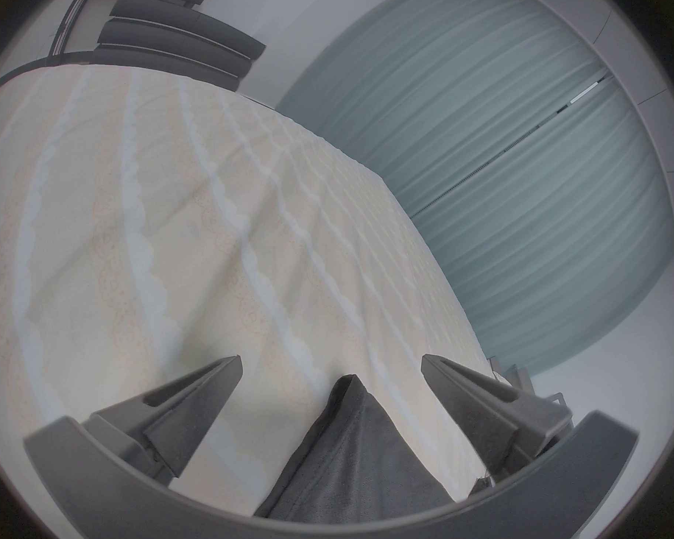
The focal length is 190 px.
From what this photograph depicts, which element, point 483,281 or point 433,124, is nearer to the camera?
point 433,124

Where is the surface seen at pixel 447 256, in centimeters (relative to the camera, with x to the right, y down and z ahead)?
(75.5, -8.6, 120.0)

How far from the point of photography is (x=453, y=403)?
2.49 inches

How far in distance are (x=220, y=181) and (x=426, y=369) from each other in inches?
8.56

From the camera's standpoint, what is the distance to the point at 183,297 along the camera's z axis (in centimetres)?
9.0

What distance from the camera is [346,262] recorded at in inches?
9.50

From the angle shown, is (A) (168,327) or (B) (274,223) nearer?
(A) (168,327)

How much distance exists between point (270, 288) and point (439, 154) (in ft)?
4.487

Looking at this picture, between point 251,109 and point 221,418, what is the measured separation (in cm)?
46.2

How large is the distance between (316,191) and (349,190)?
155 millimetres

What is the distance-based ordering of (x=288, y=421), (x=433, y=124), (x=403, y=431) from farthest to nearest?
(x=433, y=124)
(x=403, y=431)
(x=288, y=421)

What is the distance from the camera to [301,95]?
4.377ft

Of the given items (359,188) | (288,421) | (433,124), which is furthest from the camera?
(433,124)

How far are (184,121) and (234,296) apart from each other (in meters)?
0.222

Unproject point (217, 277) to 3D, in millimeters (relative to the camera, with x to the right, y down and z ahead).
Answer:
(-78, 5, 112)

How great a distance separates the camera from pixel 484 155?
2.962 feet

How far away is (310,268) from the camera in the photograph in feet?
0.611

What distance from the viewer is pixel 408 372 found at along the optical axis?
0.726 feet

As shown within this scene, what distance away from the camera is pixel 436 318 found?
428mm

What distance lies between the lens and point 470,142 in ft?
3.010

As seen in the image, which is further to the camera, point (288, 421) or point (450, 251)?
point (450, 251)

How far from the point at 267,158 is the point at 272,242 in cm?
15.5

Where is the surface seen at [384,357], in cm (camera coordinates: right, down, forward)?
(5.4, 9.9, 20.1)
